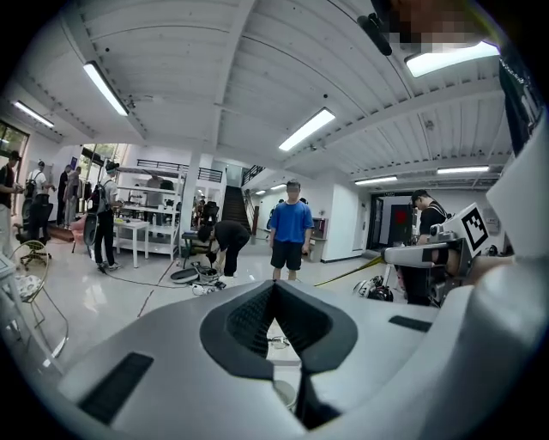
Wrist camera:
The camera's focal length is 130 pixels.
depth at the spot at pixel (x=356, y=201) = 403 centimeters.
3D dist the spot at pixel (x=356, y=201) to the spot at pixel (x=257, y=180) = 371 centimeters.
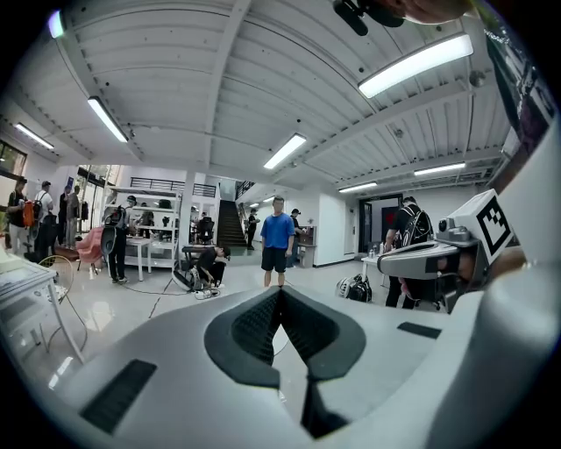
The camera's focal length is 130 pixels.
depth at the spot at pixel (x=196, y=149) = 255 centimeters.
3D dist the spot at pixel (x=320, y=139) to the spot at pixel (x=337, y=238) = 334 centimeters.
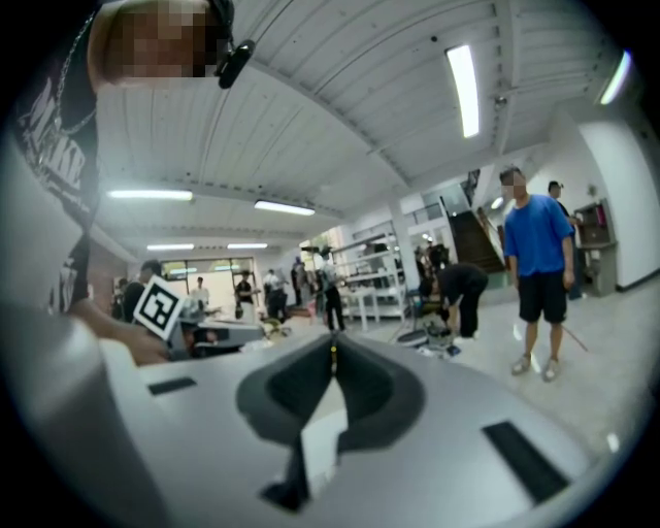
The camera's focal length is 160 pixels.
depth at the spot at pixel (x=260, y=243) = 466 centimeters.
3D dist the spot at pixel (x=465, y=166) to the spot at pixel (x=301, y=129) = 296 centimeters.
